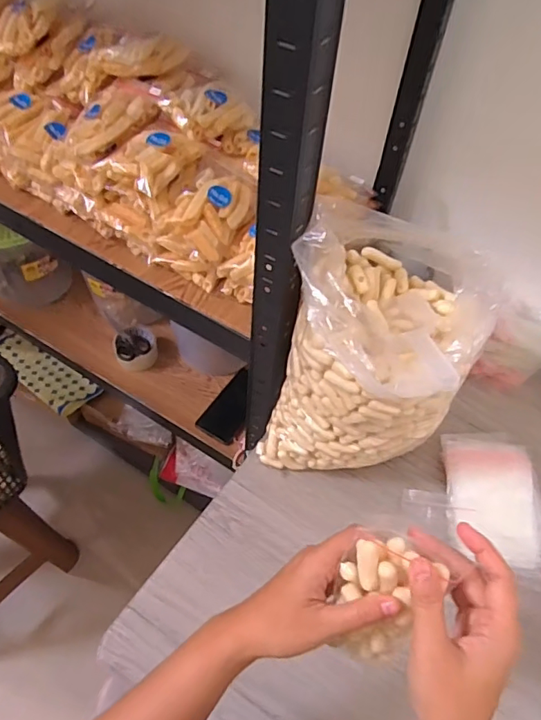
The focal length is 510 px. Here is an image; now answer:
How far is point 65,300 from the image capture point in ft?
4.09

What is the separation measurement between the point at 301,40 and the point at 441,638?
0.39 meters

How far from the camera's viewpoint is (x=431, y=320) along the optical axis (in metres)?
0.51

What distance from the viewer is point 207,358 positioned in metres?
1.11

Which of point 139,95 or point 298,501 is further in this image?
point 139,95

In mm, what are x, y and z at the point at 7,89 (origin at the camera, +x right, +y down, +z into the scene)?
(-392, -395, 795)

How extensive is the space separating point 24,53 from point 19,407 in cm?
96.8

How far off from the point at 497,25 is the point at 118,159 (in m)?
0.44

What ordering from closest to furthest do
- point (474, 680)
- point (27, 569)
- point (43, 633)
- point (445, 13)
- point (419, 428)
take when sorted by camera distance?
point (474, 680)
point (419, 428)
point (445, 13)
point (27, 569)
point (43, 633)

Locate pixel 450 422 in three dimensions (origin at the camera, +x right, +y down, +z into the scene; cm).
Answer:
(25.1, 9.2, 73.4)

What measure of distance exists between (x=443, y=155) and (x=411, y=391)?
39.2cm

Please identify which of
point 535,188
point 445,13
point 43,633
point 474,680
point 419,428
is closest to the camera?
point 474,680

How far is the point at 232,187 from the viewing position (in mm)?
678

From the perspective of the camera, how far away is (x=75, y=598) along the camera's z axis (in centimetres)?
131.9

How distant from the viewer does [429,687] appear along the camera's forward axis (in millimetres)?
280

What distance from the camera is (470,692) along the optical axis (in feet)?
0.91

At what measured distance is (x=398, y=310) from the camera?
55.3 cm

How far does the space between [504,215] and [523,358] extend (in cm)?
19.5

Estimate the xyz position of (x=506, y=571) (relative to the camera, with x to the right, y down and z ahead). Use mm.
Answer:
(145, 132, 311)

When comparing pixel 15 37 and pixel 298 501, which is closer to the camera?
pixel 298 501

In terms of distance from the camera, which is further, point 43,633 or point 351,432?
point 43,633

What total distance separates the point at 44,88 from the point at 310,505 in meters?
0.72

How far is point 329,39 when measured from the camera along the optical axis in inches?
15.59
